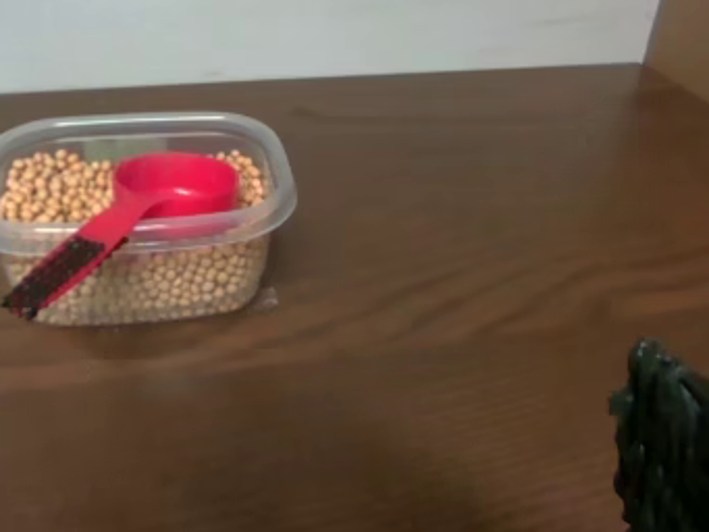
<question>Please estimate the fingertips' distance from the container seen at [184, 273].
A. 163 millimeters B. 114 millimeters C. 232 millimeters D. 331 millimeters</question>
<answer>C</answer>
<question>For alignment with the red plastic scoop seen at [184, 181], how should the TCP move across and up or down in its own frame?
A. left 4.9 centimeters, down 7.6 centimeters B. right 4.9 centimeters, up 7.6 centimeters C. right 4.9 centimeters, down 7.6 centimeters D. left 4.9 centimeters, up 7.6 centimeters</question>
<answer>A</answer>
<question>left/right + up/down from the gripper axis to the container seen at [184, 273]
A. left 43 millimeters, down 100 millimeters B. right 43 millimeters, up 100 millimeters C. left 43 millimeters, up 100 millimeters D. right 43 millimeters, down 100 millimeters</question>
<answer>A</answer>
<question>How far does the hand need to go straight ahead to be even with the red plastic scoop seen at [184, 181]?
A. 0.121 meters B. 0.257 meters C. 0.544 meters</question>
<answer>B</answer>
